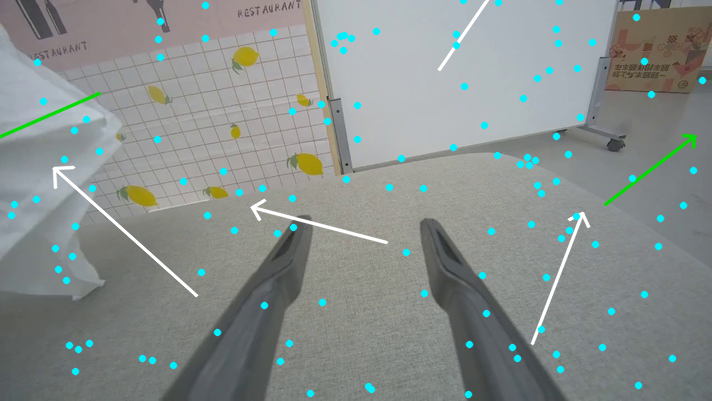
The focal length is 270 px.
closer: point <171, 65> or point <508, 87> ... point <171, 65>
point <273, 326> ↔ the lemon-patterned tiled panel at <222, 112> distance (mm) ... 895
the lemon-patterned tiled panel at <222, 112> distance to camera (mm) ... 826
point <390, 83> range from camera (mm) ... 1034
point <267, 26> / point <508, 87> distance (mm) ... 932
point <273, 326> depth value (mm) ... 77
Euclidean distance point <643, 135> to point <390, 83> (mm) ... 1294
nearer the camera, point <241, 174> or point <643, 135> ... point <241, 174>
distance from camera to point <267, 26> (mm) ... 739
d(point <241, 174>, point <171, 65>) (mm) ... 364
